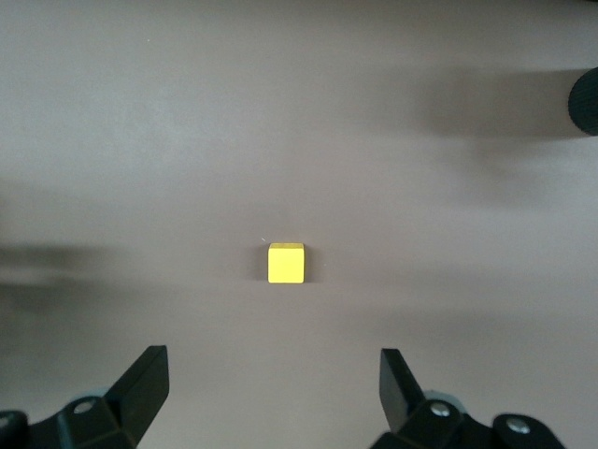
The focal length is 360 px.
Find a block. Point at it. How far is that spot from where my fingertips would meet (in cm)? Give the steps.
Where the fingertips would meet: pixel (277, 357), depth ≈ 16.4 cm
Block: pixel (286, 263), depth ≈ 50.7 cm
Forward = object depth - fingertip depth = 50.7 - 16.4 = 34.3 cm
Right of the fingertips ≈ -1.0 cm
Down from the fingertips ≈ -0.8 cm
Straight-line distance = √(forward² + right² + down²) = √(34.3² + (-1.0)² + (-0.8)²) = 34.3 cm
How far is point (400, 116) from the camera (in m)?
0.53
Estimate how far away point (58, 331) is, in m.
0.58
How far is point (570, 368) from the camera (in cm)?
56.8
